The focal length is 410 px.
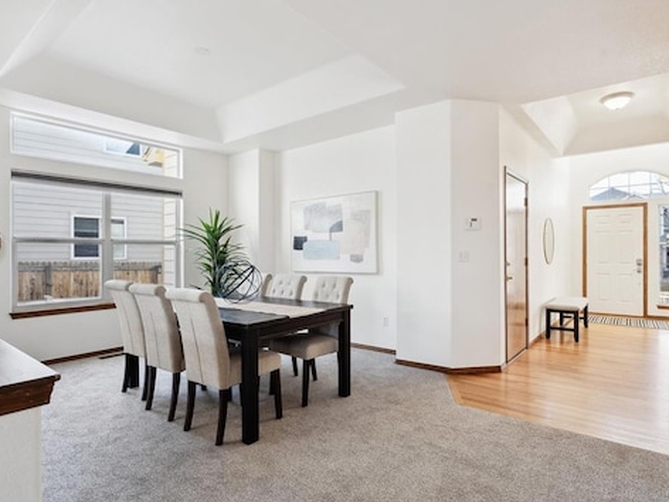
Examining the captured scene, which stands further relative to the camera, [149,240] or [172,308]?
[149,240]

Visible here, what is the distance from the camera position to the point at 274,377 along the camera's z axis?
2.95m

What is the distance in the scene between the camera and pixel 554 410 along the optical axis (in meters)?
2.97

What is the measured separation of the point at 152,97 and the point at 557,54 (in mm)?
4135

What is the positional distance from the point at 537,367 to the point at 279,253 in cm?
361

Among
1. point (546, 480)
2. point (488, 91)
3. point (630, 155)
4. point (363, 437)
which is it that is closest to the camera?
point (546, 480)

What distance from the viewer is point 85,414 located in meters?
3.16

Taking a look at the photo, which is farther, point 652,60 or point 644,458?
point 652,60

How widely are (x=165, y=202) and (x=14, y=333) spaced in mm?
2163

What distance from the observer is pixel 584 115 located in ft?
18.1

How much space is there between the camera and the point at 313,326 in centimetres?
320

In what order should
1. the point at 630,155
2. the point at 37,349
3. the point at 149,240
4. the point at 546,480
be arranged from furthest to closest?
the point at 630,155
the point at 149,240
the point at 37,349
the point at 546,480

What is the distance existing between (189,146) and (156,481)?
4495mm

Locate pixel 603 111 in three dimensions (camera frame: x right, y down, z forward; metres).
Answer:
(3.63, -1.89, 5.29)

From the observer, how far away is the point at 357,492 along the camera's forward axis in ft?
6.73

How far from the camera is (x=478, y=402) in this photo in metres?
3.19

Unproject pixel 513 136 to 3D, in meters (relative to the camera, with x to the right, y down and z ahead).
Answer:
(2.02, -1.28, 4.48)

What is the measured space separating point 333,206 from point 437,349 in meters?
2.22

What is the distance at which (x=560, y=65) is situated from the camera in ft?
10.2

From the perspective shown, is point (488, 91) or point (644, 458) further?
point (488, 91)

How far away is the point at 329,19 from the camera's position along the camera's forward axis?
2650 millimetres

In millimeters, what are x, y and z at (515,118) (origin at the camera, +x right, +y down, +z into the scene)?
(2021, -1478, 4450)

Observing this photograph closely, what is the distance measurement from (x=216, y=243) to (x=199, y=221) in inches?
25.3
